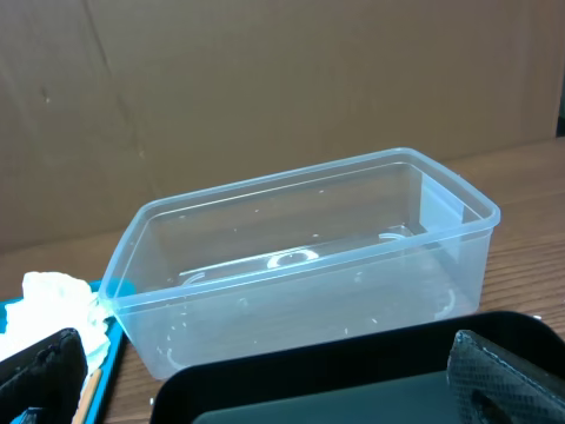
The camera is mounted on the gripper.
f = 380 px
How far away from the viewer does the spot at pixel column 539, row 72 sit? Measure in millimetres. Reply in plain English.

The camera sees the spot at pixel column 539, row 72 at a depth of 589 mm.

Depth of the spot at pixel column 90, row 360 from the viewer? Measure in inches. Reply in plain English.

The distance between the lens and the spot at pixel column 90, row 360 is 13.4 in.

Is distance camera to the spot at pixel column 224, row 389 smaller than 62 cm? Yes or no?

yes

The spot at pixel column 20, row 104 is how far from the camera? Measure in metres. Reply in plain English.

The spot at pixel column 20, row 104 appears at a camera distance of 0.531 m.

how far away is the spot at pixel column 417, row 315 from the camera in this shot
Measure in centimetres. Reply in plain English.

The distance from the camera to the spot at pixel column 417, row 315 is 32.1 cm.

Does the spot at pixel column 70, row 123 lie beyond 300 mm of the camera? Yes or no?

yes

